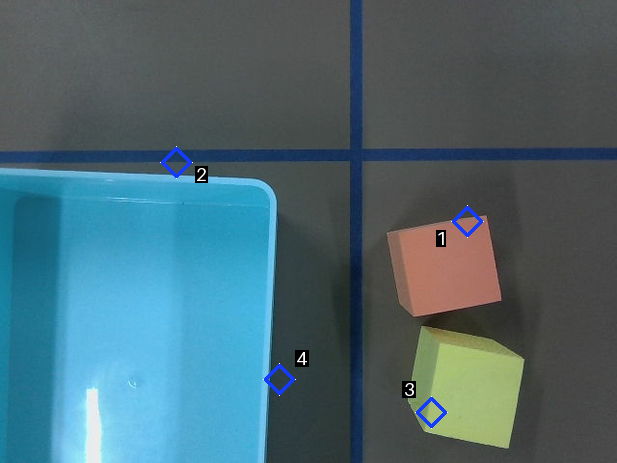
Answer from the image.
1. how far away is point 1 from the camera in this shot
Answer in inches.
12.3 inches
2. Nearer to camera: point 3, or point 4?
point 3
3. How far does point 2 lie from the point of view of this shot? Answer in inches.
14.9 inches
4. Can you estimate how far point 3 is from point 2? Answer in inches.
11.0 inches
